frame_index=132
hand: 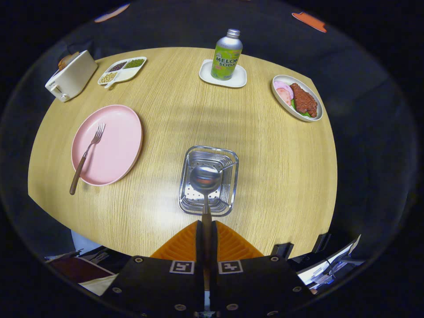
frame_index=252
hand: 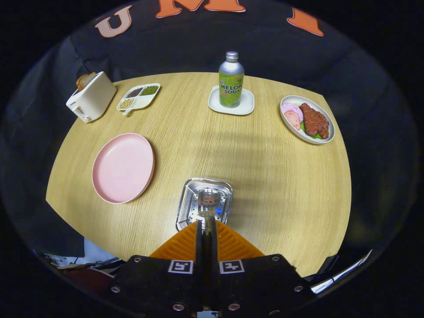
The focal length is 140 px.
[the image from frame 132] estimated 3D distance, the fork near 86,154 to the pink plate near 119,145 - 8.6cm
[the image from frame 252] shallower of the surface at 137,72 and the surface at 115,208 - The surface at 115,208
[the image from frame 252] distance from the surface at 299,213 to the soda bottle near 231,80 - 38.1cm
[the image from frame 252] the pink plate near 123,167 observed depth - 31.9cm
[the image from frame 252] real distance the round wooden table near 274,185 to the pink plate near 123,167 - 36.8cm
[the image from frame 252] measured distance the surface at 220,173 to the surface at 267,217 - 15.0cm
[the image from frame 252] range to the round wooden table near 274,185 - 29.6cm
